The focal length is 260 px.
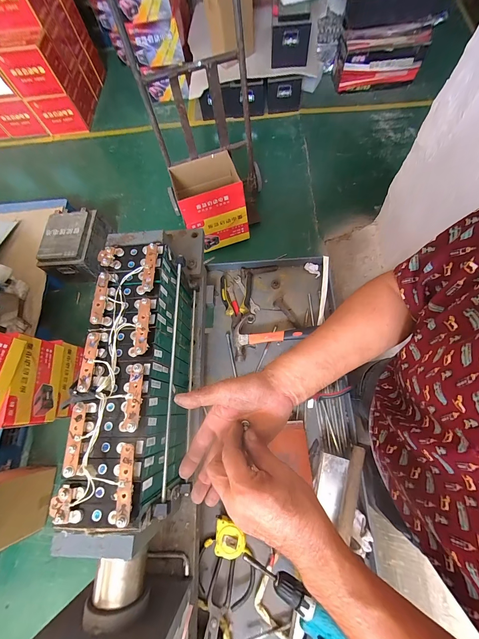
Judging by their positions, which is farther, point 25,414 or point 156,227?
point 156,227

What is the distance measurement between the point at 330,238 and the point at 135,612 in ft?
5.89

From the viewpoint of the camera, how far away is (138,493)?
389 mm

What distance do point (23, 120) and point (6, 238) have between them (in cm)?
104.2

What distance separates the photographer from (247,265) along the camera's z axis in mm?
836

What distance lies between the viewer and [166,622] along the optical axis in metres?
0.41

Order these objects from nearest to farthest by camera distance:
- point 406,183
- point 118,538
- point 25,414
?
point 118,538, point 25,414, point 406,183

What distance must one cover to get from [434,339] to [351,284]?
4.227 ft

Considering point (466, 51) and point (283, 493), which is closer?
point (283, 493)

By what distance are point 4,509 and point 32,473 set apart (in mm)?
172

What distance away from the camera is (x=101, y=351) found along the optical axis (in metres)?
0.47

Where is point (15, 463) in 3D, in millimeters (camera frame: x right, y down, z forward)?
(-1198, 770, 1375)

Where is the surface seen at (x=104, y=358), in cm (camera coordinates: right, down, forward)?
(-24.5, 7.0, 46.6)

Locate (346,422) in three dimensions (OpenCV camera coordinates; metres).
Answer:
(0.276, 0.266, 0.660)

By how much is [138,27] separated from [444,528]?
2455 millimetres

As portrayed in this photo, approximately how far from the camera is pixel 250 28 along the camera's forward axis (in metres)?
1.48

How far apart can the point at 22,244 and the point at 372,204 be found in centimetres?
237.1

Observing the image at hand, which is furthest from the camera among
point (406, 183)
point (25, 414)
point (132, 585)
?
point (406, 183)

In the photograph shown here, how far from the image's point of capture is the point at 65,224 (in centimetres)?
147.0

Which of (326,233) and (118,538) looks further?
(326,233)

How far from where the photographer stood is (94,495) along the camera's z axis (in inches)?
15.56

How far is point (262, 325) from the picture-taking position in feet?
2.53

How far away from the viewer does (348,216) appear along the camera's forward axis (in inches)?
68.82
